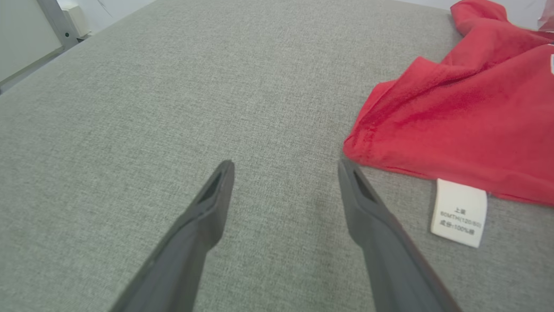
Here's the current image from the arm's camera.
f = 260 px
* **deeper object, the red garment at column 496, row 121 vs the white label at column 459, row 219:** the red garment
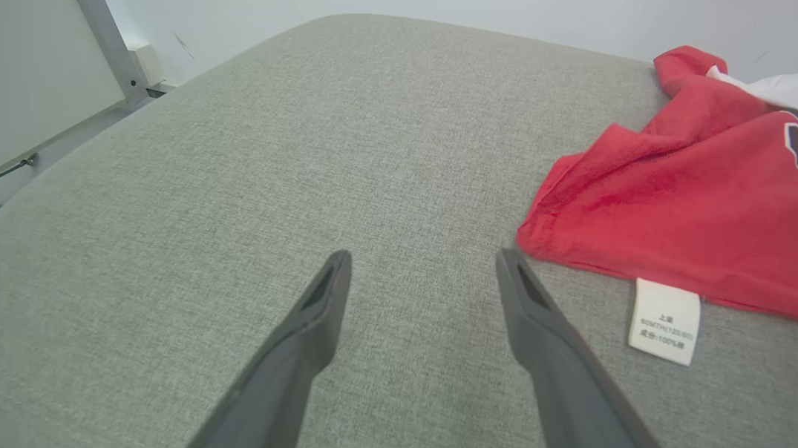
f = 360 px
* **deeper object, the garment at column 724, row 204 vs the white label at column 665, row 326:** the garment
